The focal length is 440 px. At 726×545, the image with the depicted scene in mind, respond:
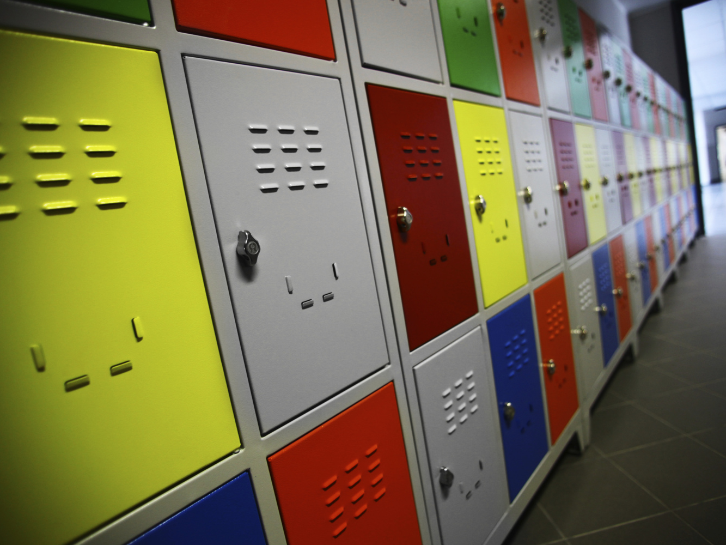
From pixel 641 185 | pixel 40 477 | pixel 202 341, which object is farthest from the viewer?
pixel 641 185

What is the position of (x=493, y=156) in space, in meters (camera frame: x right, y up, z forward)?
(0.48, 0.43, 1.61)

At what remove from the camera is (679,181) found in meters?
5.79

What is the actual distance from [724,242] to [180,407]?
8.00 meters

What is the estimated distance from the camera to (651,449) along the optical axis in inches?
78.7

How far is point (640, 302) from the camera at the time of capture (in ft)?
11.2

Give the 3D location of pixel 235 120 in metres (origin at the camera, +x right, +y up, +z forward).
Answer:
(-0.24, 0.29, 0.82)

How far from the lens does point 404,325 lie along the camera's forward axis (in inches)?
45.6

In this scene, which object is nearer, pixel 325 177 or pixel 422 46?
pixel 325 177

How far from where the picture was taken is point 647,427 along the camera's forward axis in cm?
219

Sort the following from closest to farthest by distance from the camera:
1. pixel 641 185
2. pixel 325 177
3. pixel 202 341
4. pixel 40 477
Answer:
1. pixel 40 477
2. pixel 202 341
3. pixel 325 177
4. pixel 641 185

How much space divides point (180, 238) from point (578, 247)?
2135 mm

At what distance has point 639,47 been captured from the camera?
668 cm

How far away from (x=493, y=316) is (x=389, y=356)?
58 cm

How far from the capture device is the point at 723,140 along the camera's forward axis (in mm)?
26811

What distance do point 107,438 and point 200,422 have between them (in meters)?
0.14

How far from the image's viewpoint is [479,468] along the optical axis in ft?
4.62

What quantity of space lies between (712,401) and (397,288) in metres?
2.21

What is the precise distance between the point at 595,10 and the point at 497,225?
5.18 m

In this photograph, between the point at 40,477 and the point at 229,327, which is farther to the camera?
the point at 229,327

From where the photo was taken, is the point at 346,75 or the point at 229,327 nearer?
the point at 229,327

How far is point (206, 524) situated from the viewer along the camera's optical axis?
74 cm

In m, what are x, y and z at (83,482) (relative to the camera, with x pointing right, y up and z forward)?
(-0.39, -0.29, 0.61)
